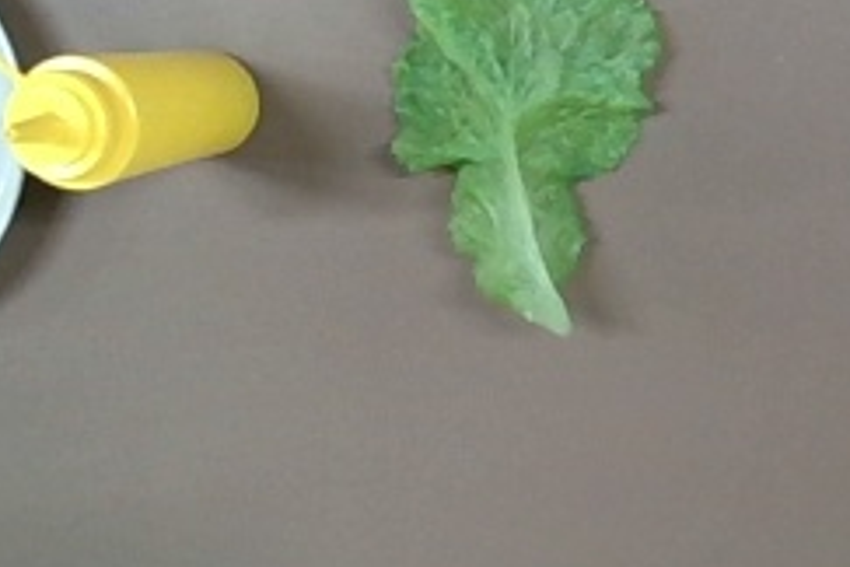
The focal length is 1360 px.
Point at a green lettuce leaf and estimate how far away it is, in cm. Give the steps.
Pixel: (522, 75)
Opposite edges: (396, 74), (621, 160)
Apparent span = sqrt((621 - 396)^2 + (160 - 74)^2) = 241 px
Real span ≈ 10.6 cm
Distance from the camera = focal length * real span / apparent span = 1360 * 10.6 / 241 = 59.8 cm
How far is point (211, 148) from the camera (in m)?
0.576
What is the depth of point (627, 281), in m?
0.608
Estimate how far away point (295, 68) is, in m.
0.608
